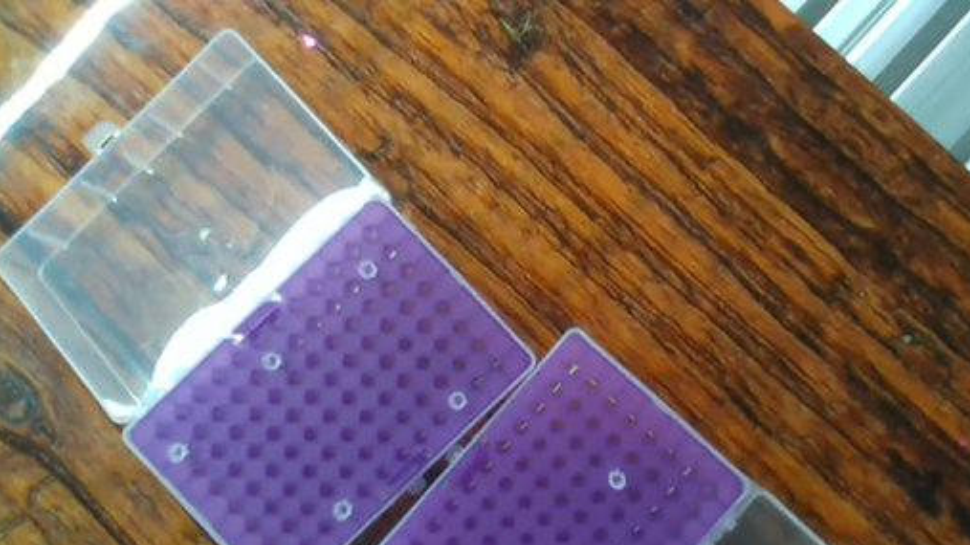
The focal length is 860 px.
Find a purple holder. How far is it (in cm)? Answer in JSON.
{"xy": [293, 433], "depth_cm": 29.8}
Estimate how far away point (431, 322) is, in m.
0.30
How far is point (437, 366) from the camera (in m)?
0.30
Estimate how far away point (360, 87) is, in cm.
34.5
